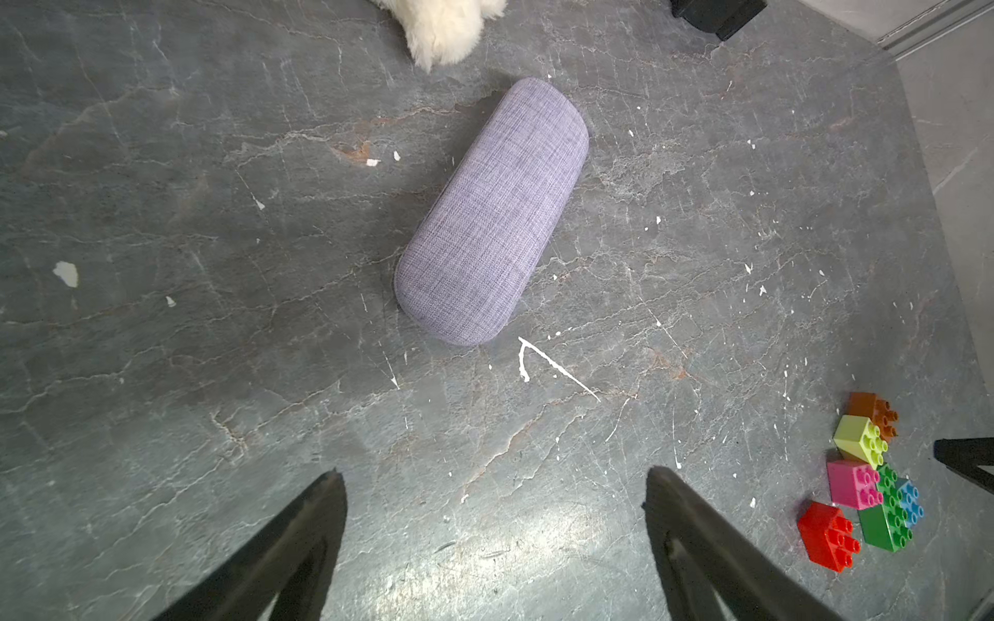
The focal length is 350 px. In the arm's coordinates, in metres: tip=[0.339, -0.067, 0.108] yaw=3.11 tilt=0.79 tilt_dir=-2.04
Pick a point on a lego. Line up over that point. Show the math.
Lego: at (826, 529)
Where the gripper would land: (424, 442)
Error right in the picture ≈ 0.319 m
Error up in the picture ≈ -0.079 m
Picture right, in the arm's axes = (cos(yaw), sin(yaw)) = (cos(3.11), sin(3.11)) = (-1.000, 0.032)
Picture up, in the arm's axes = (-sin(yaw), cos(yaw)) = (-0.032, -1.000)
Move = error right · picture right + error up · picture up = 0.319 · (-1.000, 0.032) + (-0.079) · (-0.032, -1.000) = (-0.316, 0.089) m
Goal = tip + move = (0.339, -0.067) + (-0.316, 0.089) = (0.023, 0.022) m
Length of the move = √((-0.316)² + 0.089²) = 0.328 m
Lined up before the move (within 0.02 m)? 0.328 ≥ 0.02, so no
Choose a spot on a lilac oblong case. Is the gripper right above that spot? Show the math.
Lilac oblong case: at (474, 251)
Where the gripper would land: (424, 442)
Error right in the picture ≈ 0.012 m
Error up in the picture ≈ 0.084 m
Picture right, in the arm's axes = (cos(yaw), sin(yaw)) = (cos(3.11), sin(3.11)) = (-1.000, 0.032)
Picture up, in the arm's axes = (-sin(yaw), cos(yaw)) = (-0.032, -1.000)
Move = error right · picture right + error up · picture up = 0.012 · (-1.000, 0.032) + 0.084 · (-0.032, -1.000) = (-0.015, -0.084) m
Goal = tip + move = (0.339, -0.067) + (-0.015, -0.084) = (0.324, -0.151) m
Length of the move = √((-0.015)² + (-0.084)²) = 0.085 m
Lined up (within 0.02 m)? 0.085 ≥ 0.02, so no
